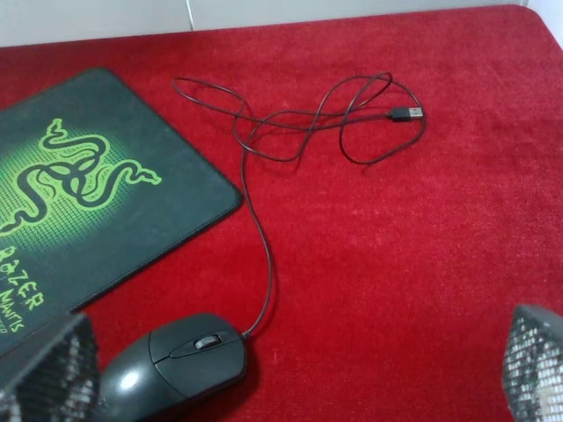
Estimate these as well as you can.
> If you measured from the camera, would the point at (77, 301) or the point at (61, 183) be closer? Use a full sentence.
Weighing the point at (77, 301) against the point at (61, 183) for camera distance, the nearer is the point at (77, 301).
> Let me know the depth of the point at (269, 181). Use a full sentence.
In this image, the depth of the point at (269, 181) is roughly 48.4 cm.
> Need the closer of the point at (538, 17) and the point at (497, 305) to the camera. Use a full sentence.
The point at (538, 17) and the point at (497, 305) differ in depth, and the closer of them is the point at (497, 305).
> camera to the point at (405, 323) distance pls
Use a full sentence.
The camera is separated from the point at (405, 323) by 38.8 cm.
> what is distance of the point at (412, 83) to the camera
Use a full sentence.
The depth at the point at (412, 83) is 55.9 cm.
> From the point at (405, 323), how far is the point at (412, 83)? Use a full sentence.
The point at (412, 83) lies at a distance from the point at (405, 323) of about 28.0 cm.
